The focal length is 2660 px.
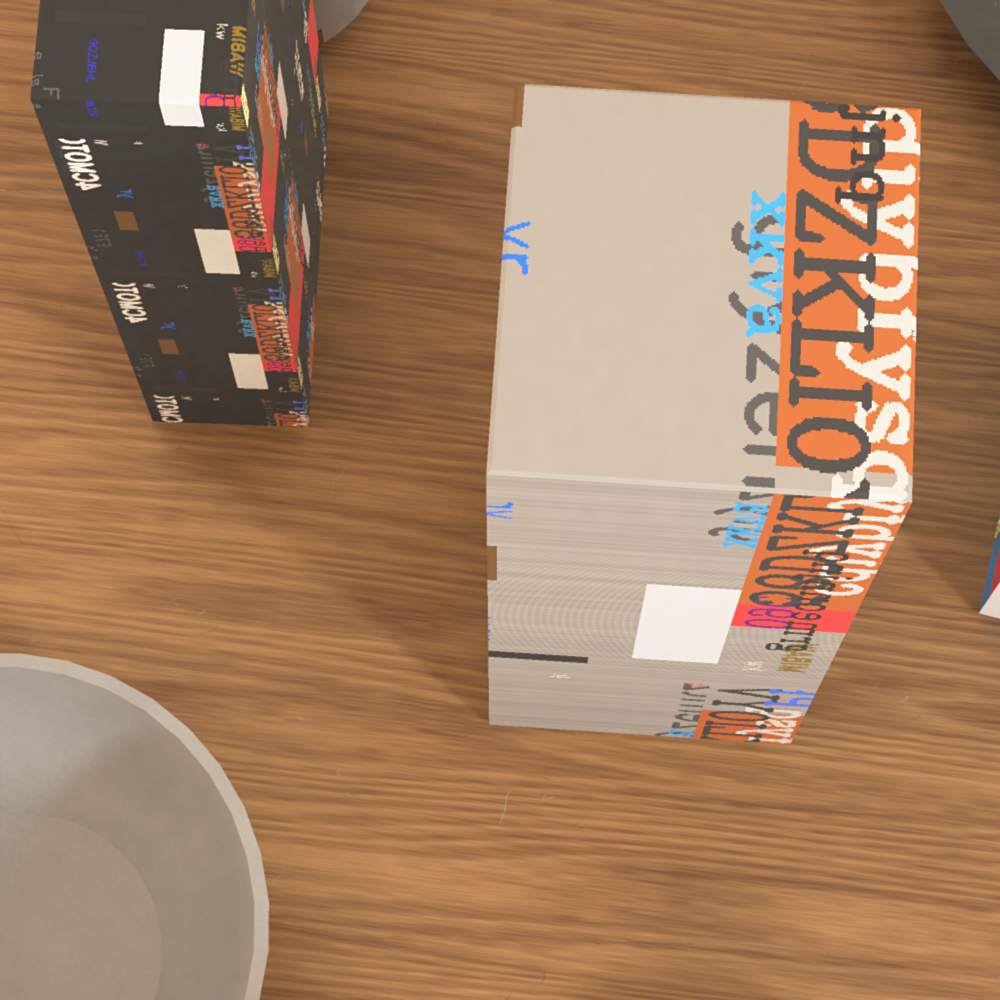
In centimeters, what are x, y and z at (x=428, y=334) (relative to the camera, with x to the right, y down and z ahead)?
(-1.7, -4.0, 64.9)

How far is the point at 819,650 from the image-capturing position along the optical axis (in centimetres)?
53.3

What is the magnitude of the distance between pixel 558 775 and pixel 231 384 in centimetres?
11.8

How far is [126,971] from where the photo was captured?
0.60m

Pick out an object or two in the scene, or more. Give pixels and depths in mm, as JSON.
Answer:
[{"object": "box", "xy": [195, 190], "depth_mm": 508}]

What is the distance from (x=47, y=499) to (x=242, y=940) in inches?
4.89

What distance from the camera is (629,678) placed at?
56.6 centimetres

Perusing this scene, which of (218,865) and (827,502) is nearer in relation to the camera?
(827,502)

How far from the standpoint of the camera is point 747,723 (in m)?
0.60

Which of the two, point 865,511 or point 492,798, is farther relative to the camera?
point 492,798

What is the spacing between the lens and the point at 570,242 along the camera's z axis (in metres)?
0.45

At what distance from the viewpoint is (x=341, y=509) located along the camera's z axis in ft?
2.08

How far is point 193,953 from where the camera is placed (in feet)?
1.95

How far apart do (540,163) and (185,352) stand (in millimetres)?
163

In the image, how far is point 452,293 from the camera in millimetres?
652

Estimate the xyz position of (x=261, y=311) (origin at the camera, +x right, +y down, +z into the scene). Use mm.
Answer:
(-51, -40, 568)

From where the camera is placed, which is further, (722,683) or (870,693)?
(870,693)
